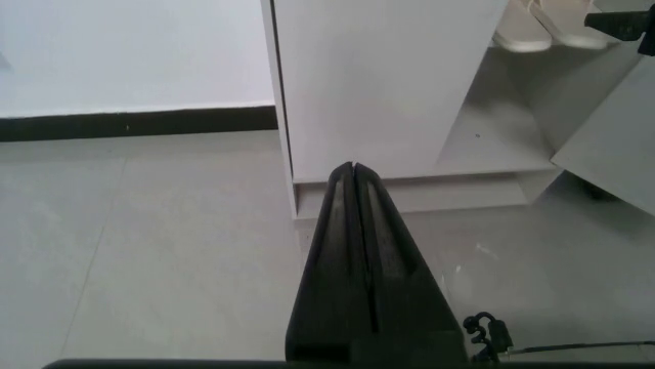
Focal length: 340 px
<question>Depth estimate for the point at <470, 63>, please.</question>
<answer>Around 0.428 m</answer>
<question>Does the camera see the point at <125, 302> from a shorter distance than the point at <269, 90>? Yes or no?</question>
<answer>Yes</answer>
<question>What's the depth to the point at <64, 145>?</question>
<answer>Around 0.815 m</answer>
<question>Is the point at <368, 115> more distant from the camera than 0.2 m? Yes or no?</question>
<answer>Yes</answer>
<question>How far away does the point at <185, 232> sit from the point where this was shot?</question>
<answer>Around 0.702 m</answer>
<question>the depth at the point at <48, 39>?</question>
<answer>Around 0.643 m</answer>
